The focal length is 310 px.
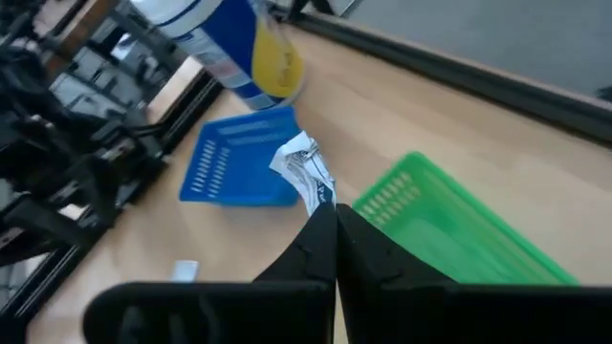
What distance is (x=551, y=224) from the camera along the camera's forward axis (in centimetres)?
24.0

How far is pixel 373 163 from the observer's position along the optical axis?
33.9 cm

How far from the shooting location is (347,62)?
0.420 metres

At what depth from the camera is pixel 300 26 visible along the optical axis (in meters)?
0.498

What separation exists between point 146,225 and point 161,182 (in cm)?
7.5

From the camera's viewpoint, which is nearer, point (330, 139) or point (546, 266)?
point (546, 266)

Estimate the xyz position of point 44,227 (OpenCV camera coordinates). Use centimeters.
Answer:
(-27.5, 5.8, 32.1)

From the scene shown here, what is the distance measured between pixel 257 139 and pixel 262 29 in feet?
0.461

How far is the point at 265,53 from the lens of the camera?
1.236ft

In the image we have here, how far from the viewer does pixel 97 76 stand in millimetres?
2863

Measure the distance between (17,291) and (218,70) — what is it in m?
0.572

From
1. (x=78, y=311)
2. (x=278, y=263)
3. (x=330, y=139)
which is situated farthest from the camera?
(x=78, y=311)

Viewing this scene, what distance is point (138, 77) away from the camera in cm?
267.0

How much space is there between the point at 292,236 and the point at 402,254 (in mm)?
294

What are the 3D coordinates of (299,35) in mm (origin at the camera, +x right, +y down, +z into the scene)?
(-12, -220, 496)

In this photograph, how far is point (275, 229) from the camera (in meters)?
0.370

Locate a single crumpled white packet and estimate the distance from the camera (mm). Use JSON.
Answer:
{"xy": [304, 172], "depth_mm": 138}

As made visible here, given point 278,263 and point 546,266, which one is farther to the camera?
point 546,266
